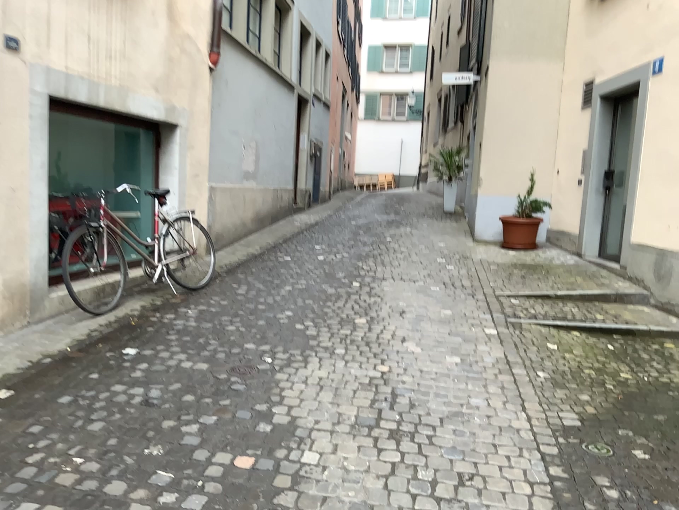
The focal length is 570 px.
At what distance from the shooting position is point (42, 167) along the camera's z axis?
12.8ft

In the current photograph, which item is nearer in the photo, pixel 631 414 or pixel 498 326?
pixel 631 414

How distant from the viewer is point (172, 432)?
8.75ft

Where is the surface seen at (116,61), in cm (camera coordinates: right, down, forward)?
(-179, -160, 466)

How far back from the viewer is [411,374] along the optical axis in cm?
351

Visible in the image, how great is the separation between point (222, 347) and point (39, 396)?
45.6 inches

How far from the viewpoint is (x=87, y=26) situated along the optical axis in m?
4.28

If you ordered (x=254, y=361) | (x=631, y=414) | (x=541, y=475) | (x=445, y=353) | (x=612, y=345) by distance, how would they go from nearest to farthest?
(x=541, y=475) → (x=631, y=414) → (x=254, y=361) → (x=445, y=353) → (x=612, y=345)

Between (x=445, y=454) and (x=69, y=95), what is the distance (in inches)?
142

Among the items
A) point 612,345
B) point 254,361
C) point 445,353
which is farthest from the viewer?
point 612,345

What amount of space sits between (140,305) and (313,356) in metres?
1.72

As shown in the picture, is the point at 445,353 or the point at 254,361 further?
the point at 445,353

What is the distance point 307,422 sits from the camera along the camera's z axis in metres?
2.84

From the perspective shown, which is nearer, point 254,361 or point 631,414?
point 631,414

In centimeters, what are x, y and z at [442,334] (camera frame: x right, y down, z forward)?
(83, 60, 430)

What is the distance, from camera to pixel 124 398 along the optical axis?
9.80 ft

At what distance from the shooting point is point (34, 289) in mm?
3941

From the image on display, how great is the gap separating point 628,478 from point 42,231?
381 centimetres

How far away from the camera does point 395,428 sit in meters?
2.83

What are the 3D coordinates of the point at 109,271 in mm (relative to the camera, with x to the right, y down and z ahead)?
(-1785, 124, 4477)

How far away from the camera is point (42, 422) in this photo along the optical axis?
2.70 m

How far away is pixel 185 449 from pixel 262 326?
5.87 ft

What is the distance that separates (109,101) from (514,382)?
3721 millimetres
